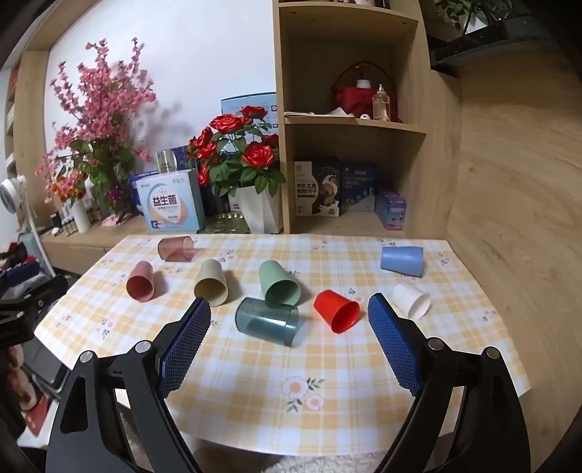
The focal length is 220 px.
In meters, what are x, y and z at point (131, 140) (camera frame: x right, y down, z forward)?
(-0.882, -0.570, 0.952)

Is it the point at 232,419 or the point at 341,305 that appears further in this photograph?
the point at 341,305

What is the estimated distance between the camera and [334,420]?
231mm

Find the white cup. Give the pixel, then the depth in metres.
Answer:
(411, 300), 0.356 metres

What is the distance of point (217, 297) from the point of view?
46.3cm

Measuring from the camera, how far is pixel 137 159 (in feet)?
3.30

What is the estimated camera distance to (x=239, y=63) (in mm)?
741

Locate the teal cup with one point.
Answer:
[268,320]

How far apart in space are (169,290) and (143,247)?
12.48 inches

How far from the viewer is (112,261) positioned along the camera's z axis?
60.6cm

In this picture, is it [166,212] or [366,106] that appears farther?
[166,212]

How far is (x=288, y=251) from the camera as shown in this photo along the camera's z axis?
62.5cm

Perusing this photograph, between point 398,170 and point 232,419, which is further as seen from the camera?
point 398,170

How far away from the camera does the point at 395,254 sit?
49.5 centimetres

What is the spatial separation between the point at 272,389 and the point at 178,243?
17.83 inches

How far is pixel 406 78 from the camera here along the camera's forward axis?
532 millimetres

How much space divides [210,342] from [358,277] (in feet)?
1.16

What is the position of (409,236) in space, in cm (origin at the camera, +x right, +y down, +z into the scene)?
(41.6, -1.7, 68.7)

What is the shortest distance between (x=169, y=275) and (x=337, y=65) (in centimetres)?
95.8
